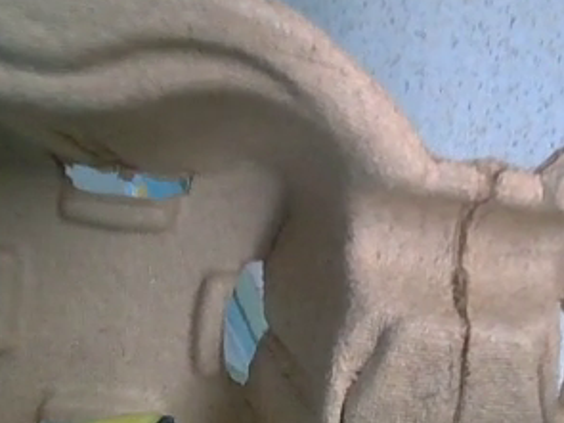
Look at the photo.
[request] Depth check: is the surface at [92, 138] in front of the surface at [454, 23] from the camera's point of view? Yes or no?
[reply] yes
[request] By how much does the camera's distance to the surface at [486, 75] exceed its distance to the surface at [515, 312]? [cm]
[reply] 40.2
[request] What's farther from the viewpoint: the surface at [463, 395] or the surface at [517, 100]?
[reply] surface at [517, 100]
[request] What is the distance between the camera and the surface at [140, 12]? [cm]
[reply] 9.0
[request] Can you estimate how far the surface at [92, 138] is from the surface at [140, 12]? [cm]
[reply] 2.6
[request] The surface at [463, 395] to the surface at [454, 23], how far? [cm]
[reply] 46.3
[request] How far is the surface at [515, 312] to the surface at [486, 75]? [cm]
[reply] 43.0
